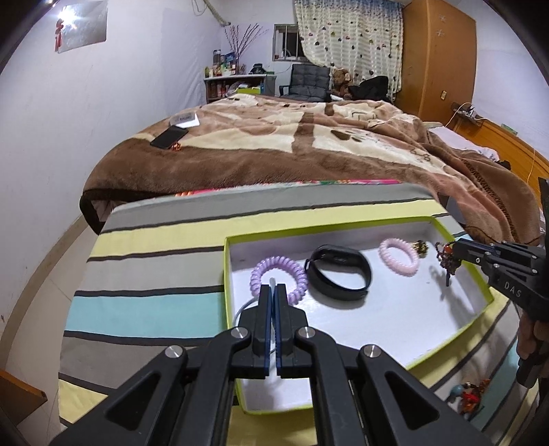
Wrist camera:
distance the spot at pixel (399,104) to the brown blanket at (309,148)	2.056 m
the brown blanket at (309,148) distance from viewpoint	0.616 m
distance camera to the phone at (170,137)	0.623 m
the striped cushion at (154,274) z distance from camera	0.193 m
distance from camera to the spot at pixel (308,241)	0.211 m
